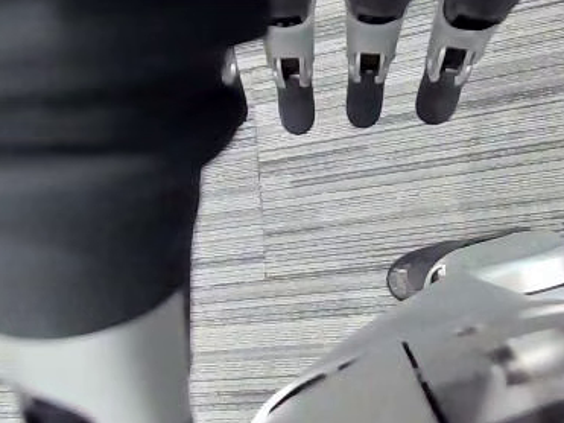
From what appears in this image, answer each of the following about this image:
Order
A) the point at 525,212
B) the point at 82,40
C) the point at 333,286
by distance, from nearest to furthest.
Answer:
the point at 82,40
the point at 525,212
the point at 333,286

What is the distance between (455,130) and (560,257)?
279 mm

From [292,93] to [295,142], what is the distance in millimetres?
447

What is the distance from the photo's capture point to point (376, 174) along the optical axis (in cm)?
57.1

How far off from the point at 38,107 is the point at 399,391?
0.102m

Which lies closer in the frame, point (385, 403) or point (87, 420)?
point (87, 420)

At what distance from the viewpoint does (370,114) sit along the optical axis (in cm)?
18.7

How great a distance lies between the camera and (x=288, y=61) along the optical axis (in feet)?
0.502

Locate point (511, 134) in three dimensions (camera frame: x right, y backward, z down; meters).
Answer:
(0.279, -0.516, -0.093)

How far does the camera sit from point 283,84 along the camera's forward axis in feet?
0.552

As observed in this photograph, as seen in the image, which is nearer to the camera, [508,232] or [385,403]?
[385,403]

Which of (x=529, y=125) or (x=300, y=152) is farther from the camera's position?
(x=300, y=152)

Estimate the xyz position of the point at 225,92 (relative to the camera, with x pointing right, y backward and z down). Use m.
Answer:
(-0.007, -0.063, -0.017)

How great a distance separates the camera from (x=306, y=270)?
1.952 ft

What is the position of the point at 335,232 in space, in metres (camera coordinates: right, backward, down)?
(0.072, -0.585, 0.025)

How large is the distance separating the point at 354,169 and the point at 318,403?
484 mm

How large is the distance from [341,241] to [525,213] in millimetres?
224

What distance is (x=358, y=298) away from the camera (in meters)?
0.568

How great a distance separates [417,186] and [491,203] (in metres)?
0.090

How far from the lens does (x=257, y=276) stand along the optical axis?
617 millimetres

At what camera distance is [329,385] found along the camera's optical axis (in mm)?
125

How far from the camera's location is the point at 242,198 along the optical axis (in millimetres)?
634

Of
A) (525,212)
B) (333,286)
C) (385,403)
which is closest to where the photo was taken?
(385,403)
